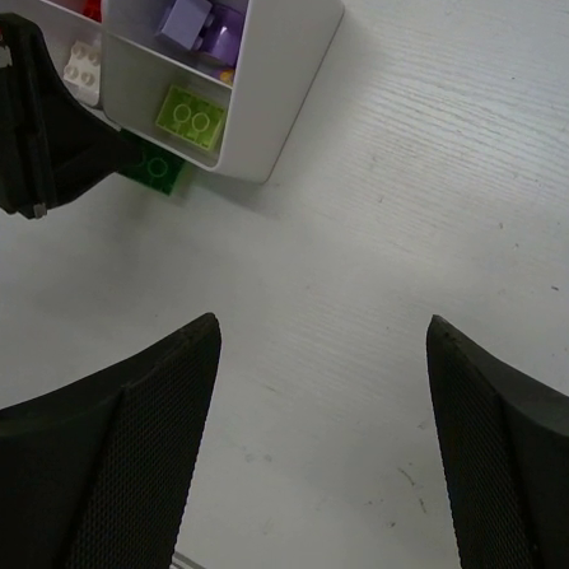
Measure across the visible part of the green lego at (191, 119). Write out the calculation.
Physical size ≈ 3.2 cm
Edge pixels: (182, 138), (202, 98)
Size in pixels = √((202 - 182)² + (138 - 98)²) = 45 px
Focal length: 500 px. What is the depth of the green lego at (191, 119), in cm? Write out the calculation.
Depth = focal length · physical size / size in pixels = 500 · 3.2 / 45 = 35.6 cm
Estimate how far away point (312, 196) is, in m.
0.357
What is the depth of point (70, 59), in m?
0.381
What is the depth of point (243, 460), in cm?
37.6
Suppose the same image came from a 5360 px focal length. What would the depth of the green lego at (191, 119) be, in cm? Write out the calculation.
Depth = focal length · physical size / size in pixels = 5360 · 3.2 / 45 = 381.2 cm
